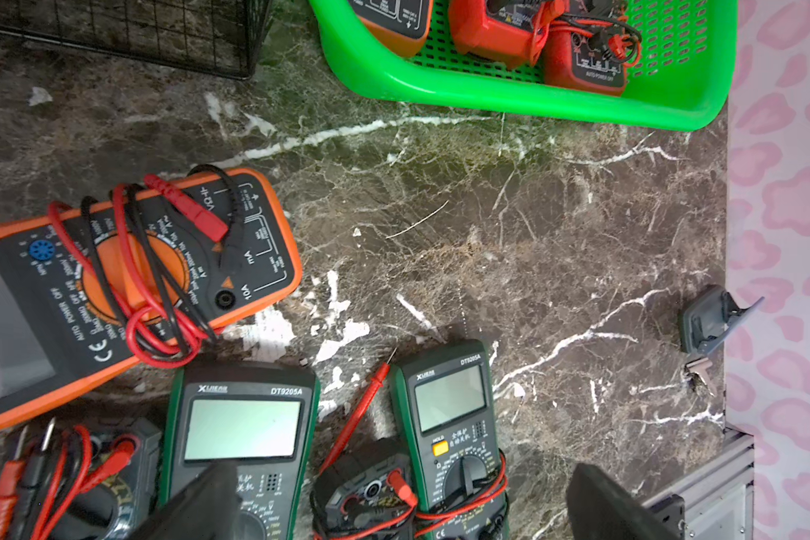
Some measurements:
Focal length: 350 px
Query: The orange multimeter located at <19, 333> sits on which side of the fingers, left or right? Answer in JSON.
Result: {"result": "left"}
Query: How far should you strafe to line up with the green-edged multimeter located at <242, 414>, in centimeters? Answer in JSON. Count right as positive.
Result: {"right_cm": -9.8}
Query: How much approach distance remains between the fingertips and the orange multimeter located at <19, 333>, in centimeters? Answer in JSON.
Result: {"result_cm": 7.0}
